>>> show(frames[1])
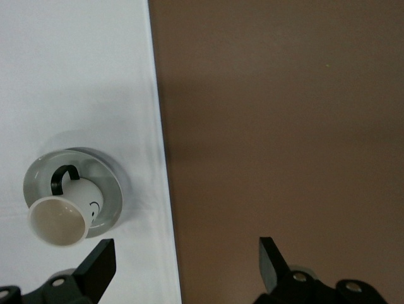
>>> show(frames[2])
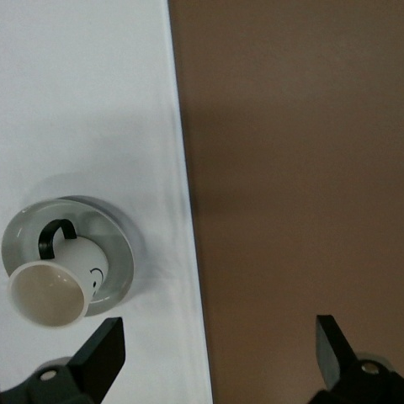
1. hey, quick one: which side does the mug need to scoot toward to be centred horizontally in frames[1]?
Right
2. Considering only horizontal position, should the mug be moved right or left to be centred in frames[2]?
Right
